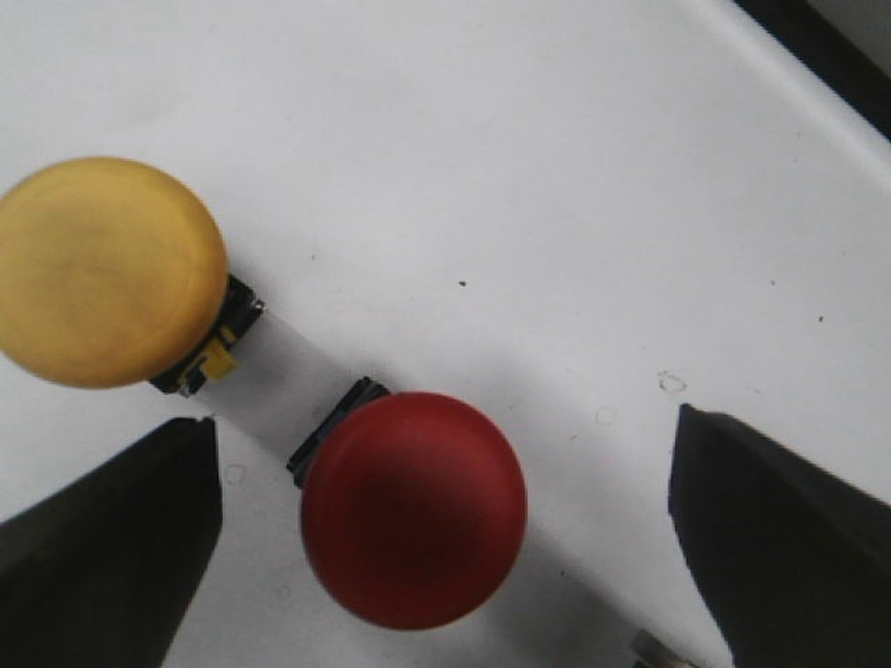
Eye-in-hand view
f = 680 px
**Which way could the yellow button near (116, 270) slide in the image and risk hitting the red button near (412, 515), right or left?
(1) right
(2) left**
(1)

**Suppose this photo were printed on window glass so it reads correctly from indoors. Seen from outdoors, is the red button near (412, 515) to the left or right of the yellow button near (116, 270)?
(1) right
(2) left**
(2)

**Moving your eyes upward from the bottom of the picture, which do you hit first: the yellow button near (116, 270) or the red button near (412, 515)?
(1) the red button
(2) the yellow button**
(1)

